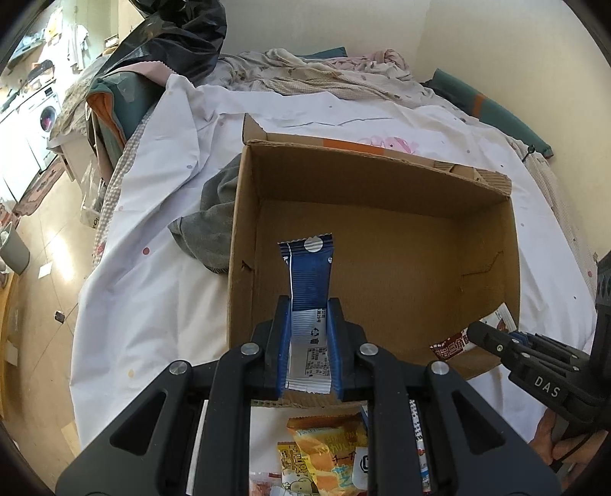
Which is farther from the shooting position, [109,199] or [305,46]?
[305,46]

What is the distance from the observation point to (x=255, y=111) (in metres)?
0.498

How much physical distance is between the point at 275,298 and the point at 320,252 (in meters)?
0.128

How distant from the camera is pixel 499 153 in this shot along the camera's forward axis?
53.2cm

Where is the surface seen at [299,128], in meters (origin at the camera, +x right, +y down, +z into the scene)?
(-0.016, -0.267, 0.493)

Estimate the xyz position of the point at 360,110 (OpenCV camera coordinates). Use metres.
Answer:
(0.165, -0.410, 0.624)

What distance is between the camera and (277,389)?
0.209 ft

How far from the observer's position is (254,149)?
0.519ft

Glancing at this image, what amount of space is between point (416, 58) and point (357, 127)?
1.479 metres

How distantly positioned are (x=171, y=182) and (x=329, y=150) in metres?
0.281

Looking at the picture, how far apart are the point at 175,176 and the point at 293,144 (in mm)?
268

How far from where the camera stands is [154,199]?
29.0 centimetres

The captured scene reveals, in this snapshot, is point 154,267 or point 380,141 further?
point 380,141

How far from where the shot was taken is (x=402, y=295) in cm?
25.0

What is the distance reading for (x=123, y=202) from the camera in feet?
0.923

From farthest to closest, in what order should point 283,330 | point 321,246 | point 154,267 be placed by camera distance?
point 154,267 → point 321,246 → point 283,330

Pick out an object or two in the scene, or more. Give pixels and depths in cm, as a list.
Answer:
- bed [153,267]: 24.7 cm
- blue snack sachet [307,282]: 11.8 cm
- empty cardboard box [382,267]: 25.3 cm

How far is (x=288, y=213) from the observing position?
251 mm
